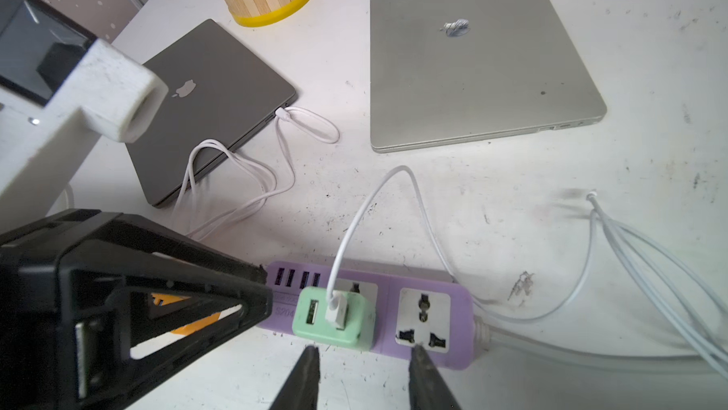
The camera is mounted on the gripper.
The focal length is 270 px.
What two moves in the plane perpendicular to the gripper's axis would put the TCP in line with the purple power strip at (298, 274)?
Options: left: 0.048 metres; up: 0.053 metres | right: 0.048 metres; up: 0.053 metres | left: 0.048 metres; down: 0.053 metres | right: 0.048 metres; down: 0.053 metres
left: 0.048 metres; down: 0.053 metres

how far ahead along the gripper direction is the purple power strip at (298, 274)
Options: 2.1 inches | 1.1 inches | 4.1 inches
4.1 inches

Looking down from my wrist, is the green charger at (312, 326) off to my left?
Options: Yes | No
Yes

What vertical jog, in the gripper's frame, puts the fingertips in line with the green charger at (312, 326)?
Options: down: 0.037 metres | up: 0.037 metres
down: 0.037 metres

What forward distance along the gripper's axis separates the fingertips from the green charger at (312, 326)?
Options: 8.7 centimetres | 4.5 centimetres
4.5 centimetres

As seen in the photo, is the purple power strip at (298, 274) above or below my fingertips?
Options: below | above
above

